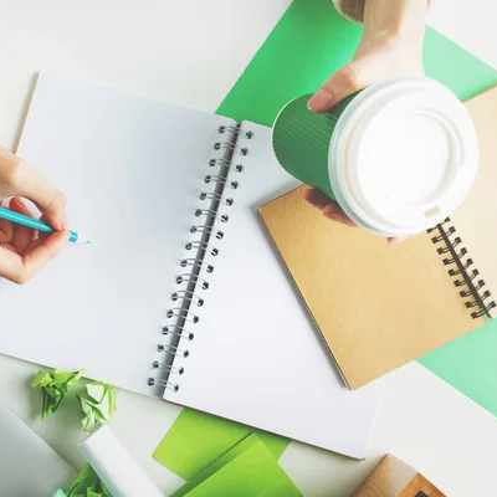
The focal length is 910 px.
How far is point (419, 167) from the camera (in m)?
0.54
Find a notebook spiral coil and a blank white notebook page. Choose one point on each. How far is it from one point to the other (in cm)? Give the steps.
Notebook spiral coil: at (200, 252), depth ~ 68.3 cm
Blank white notebook page: at (266, 329), depth ~ 68.1 cm
Difference across the image ~ 7.6 cm
Depth difference = 68.3 - 68.1 = 0.2 cm
Straight-line distance = sqrt(difference across the image**2 + depth difference**2) = sqrt(7.6**2 + 0.2**2) = 7.6 cm
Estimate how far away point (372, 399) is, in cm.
68.1
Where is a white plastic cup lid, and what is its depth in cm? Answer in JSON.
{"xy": [403, 157], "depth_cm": 53.7}
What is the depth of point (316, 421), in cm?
68.2
